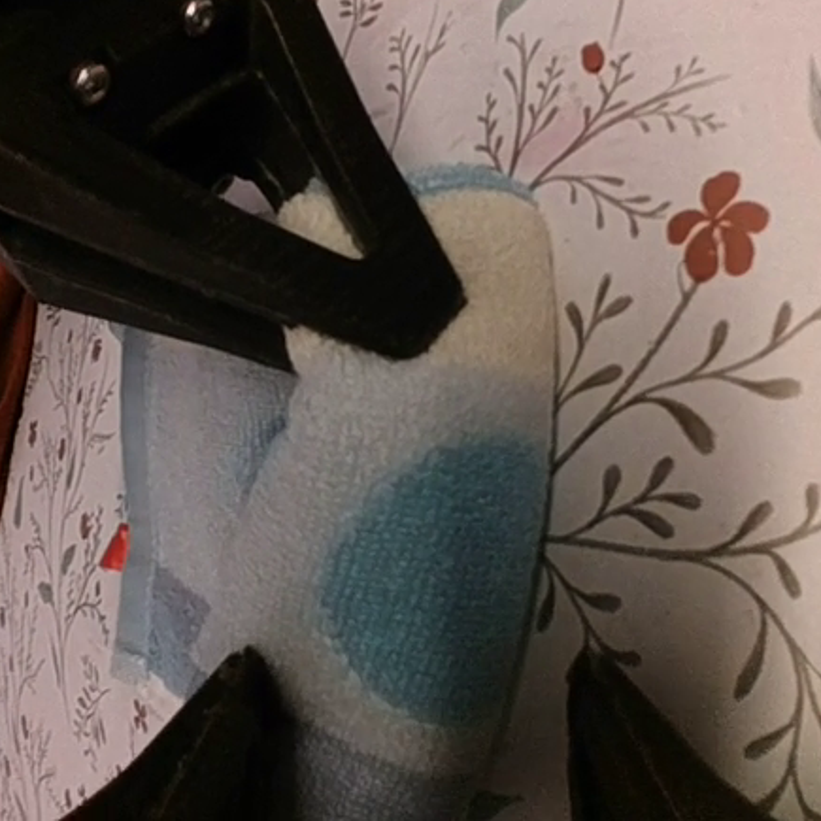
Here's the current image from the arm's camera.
Query: Is the pastel towel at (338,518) leftward or rightward of the gripper?
Result: left
Query: how much further forward from fingertips to the pastel towel
In mm, please. Digits only.
Result: 9
Query: Quick one: in the hand's frame, is the pastel towel up or down from the tool line, and how far in mm? Digits only. Positive means down.
Result: -28
